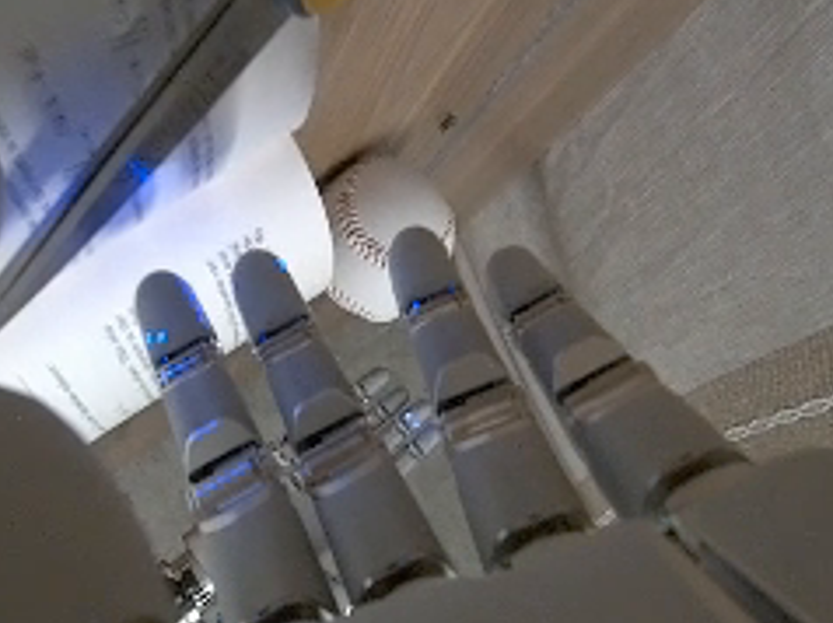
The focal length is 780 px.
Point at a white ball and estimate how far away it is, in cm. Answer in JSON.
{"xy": [379, 201], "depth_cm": 36.2}
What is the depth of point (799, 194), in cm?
59.2
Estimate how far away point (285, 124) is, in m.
0.213
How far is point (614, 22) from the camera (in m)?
0.465
